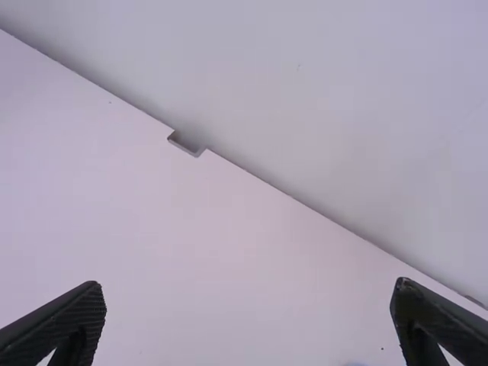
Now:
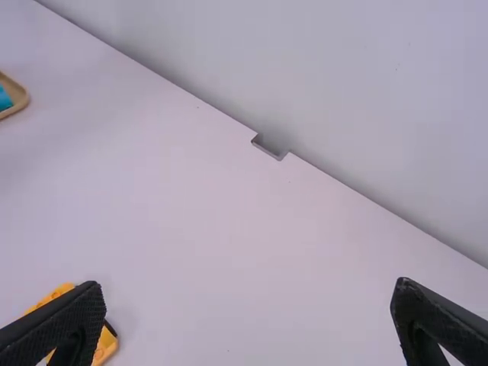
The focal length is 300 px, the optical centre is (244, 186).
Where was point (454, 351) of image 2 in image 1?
on the gripper
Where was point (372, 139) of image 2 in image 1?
[282, 136]
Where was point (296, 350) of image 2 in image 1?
[212, 345]
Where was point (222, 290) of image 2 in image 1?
[134, 292]
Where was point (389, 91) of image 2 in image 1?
[293, 90]
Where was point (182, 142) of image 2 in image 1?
[91, 140]
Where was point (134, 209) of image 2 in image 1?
[31, 213]
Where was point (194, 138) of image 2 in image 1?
[104, 135]
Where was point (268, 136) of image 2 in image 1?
[186, 133]
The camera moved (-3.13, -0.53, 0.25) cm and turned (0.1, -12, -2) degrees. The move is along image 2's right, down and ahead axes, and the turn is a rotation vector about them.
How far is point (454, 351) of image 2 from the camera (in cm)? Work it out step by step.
In image 1: it moves with the camera, so can't triangulate
Depth: about 6.7 cm
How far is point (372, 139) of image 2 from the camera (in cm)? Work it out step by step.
In image 1: (282, 136)
Lens distortion: small
Corrected for the turn = (282, 136) rotated by (-0.1, 12, 2) degrees = (350, 137)
Parallax in x = 350 - 372 = -22 px
Pixels from centre = 350 - 244 = 106 px
Depth = (focal length * move right - pixels from centre * move ahead) / parallax = (300 * (-3.13) - 106 * 0.25) / (-22) = (-939 - 26.5) / (-22) = -965.5 / (-22) = 43.9 cm
